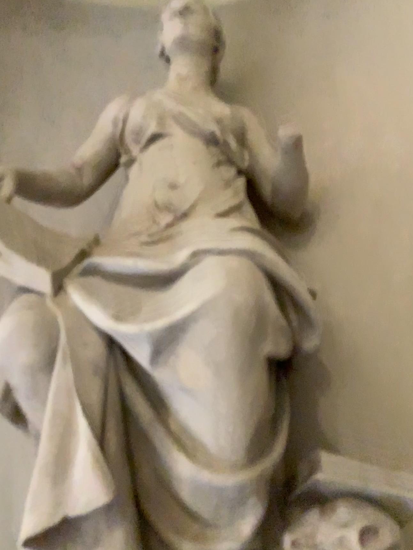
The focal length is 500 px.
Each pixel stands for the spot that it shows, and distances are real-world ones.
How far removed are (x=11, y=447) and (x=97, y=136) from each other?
1.56 metres

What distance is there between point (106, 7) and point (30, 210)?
1.74m

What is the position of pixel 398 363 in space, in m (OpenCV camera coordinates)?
(0.86, 0.40, 2.25)

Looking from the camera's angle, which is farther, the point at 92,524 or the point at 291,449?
the point at 291,449

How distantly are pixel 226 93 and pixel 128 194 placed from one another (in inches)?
52.8

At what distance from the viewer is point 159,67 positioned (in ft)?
11.3

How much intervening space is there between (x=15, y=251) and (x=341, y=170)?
1.80m

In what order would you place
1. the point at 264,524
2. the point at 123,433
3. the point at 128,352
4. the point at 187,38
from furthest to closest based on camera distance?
the point at 187,38, the point at 264,524, the point at 123,433, the point at 128,352

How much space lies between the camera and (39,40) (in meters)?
3.34

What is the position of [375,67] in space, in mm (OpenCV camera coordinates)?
(938, -1158, 2813)

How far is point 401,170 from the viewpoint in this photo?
2.52 meters

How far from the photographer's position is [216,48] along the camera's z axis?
2.86m

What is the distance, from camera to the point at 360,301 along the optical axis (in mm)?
2442

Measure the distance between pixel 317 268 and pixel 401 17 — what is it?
4.87 ft

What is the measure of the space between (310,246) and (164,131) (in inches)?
38.0

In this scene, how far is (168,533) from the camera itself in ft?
4.87

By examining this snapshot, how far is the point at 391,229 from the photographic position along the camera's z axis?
96.7 inches

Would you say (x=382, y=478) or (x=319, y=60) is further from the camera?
(x=319, y=60)

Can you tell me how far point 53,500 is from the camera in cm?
133

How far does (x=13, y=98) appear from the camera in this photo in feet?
10.3

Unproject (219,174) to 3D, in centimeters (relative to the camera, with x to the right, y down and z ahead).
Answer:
(6, -46, 230)

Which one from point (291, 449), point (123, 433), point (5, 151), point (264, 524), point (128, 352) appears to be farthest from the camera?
point (5, 151)

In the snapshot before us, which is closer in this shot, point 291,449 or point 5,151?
point 291,449
